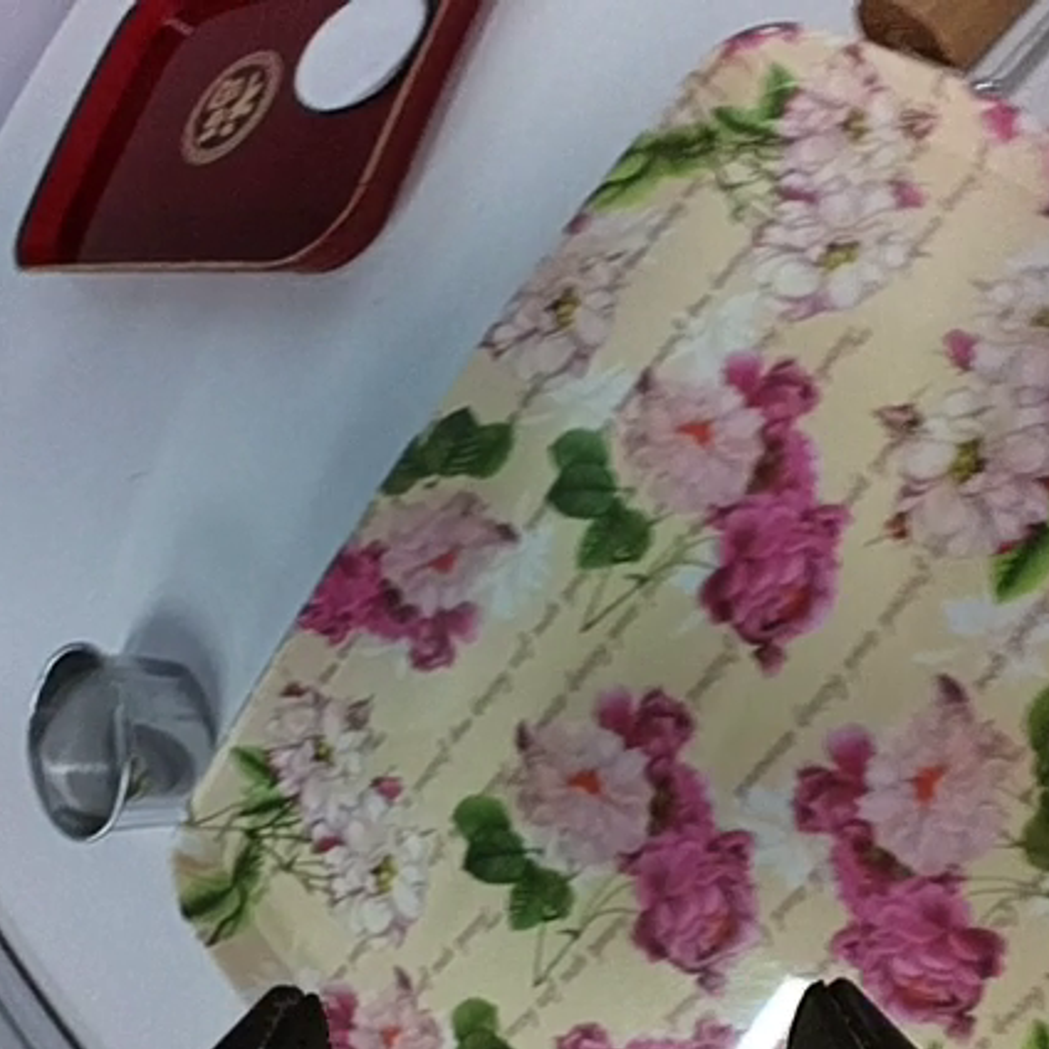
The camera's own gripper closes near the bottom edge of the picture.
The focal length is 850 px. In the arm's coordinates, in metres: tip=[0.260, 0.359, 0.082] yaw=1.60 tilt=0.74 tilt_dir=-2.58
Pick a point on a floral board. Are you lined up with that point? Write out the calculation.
Floral board: pixel (859, 592)
Going straight down, the gripper lands at: (743, 900)
Gap right in the image ≈ 0.025 m
Gap up in the image ≈ 0.063 m
Image right, in the arm's axes = (cos(yaw), sin(yaw)) = (cos(1.60), sin(1.60)) = (-0.029, 1.000)
Image up, in the arm's axes = (-sin(yaw), cos(yaw)) = (-1.000, -0.029)
Move = gap right × image right + gap up × image up = 0.025 × (-0.029, 1.000) + 0.063 × (-1.000, -0.029) = (-0.064, 0.023) m
New position = tip + move = (0.260, 0.359) + (-0.064, 0.023) = (0.196, 0.382) m
Distance to move = √((-0.064)² + 0.023²) = 0.068 m
Lined up (within 0.02 m)? 0.068 ≥ 0.02, so no
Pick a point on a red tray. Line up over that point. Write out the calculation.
Red tray: pixel (194, 162)
Going straight down, the gripper lands at: (743, 900)
Gap right in the image ≈ -0.208 m
Gap up in the image ≈ 0.258 m
Image right, in the arm's axes = (cos(yaw), sin(yaw)) = (cos(1.60), sin(1.60)) = (-0.029, 1.000)
Image up, in the arm's axes = (-sin(yaw), cos(yaw)) = (-1.000, -0.029)
Move = gap right × image right + gap up × image up = -0.208 × (-0.029, 1.000) + 0.258 × (-1.000, -0.029) = (-0.252, -0.215) m
New position = tip + move = (0.260, 0.359) + (-0.252, -0.215) = (0.008, 0.144) m
Distance to move = √((-0.252)² + (-0.215)²) = 0.331 m
Lined up already (within 0.02 m)? 0.331 ≥ 0.02, so no
